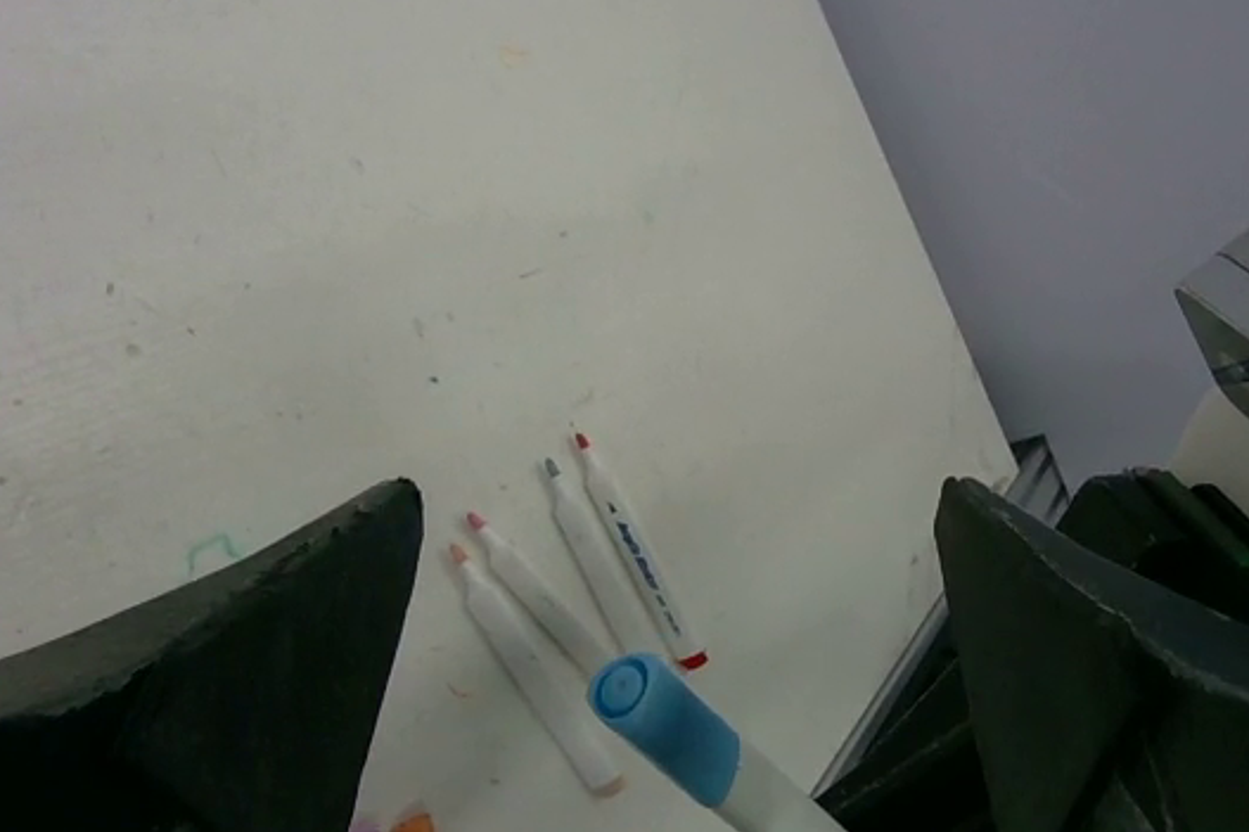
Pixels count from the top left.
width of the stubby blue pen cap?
11mm
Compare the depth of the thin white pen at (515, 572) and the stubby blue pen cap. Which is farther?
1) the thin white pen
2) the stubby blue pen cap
1
